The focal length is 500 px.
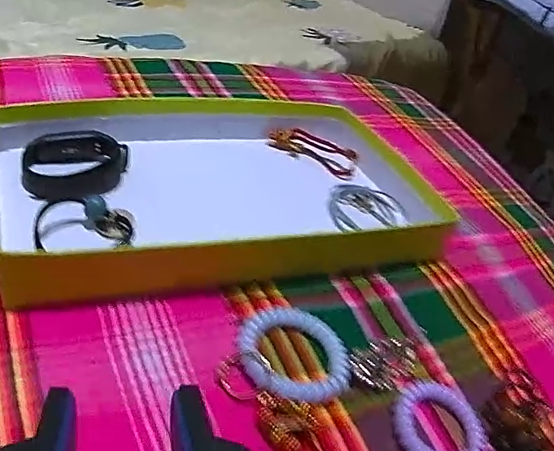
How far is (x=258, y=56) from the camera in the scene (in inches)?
31.88

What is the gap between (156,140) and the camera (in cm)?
35.1

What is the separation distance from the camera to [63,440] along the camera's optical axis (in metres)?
0.087

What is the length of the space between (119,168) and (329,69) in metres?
0.707

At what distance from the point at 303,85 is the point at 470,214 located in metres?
0.225

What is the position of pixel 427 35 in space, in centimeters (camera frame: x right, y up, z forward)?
(46.1, 53.4, 132.7)

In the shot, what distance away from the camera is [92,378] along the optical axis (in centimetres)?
18.8

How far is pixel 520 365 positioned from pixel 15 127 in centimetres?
36.0

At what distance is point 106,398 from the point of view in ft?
0.602

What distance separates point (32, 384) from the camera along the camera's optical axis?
175 mm

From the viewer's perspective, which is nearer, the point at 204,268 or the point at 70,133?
the point at 204,268

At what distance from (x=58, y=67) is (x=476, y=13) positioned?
87.6 cm

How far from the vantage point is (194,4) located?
1.033 meters

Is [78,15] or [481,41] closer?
[78,15]

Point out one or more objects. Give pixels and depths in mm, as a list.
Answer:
- cloth (112, 355): 200 mm

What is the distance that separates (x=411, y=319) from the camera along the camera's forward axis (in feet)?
0.927

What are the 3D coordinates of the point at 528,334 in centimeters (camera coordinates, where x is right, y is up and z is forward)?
(18.0, -6.7, 31.1)

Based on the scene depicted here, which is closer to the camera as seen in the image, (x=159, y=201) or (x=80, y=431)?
(x=80, y=431)
